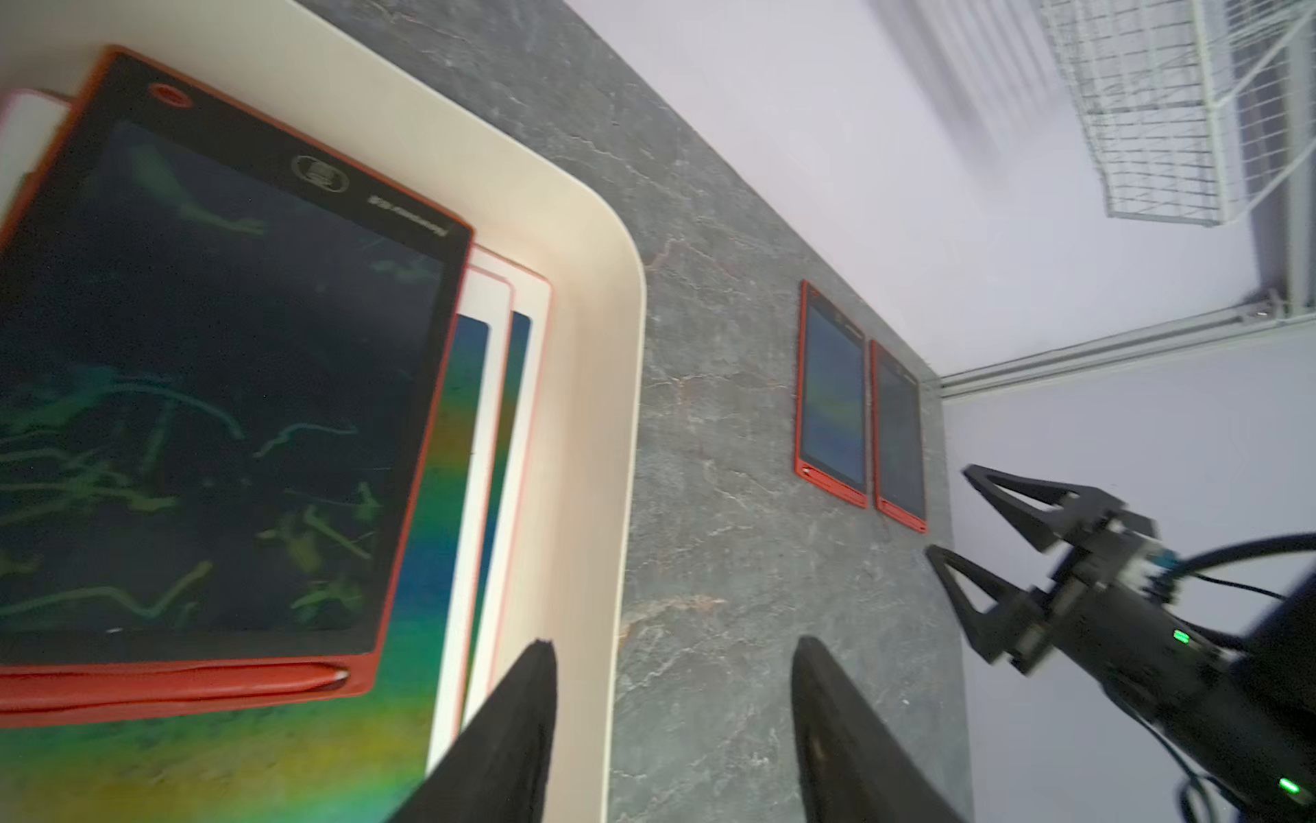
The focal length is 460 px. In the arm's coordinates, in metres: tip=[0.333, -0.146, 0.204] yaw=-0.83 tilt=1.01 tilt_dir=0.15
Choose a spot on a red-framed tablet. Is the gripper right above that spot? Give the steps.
Red-framed tablet: pixel (230, 284)
Spot straight below the gripper: (423, 610)
Offset right in the picture ~ -0.093 m
Offset up in the picture ~ 0.122 m
Picture right, in the arm's axes = (cos(yaw), sin(yaw)) = (cos(-0.83), sin(-0.83)) = (0.675, -0.738)
Picture up, in the arm's axes = (-sin(yaw), cos(yaw)) = (0.738, 0.675)
Move = offset right * picture right + offset up * picture up = -0.093 * (0.675, -0.738) + 0.122 * (0.738, 0.675) = (0.027, 0.151) m
Goal = tip + move = (0.333, -0.146) + (0.027, 0.151) = (0.360, 0.005) m
Distance to move = sqrt(0.027**2 + 0.151**2) = 0.153 m
Lined up (within 0.02 m)? 0.153 >= 0.02, so no
